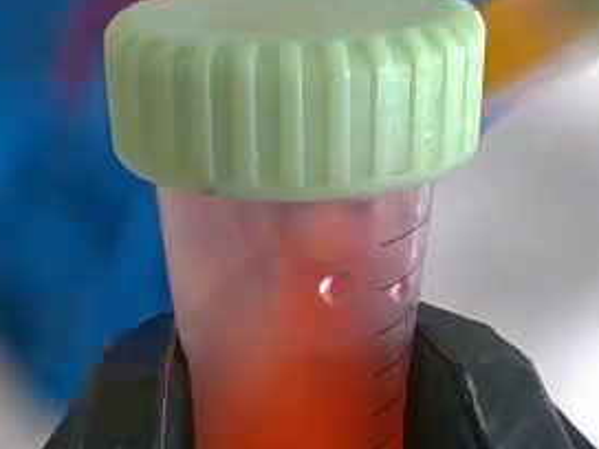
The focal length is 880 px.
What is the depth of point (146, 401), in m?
0.076
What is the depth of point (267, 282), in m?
0.076
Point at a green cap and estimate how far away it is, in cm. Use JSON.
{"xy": [285, 91], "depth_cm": 6.8}
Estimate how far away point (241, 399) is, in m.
0.082
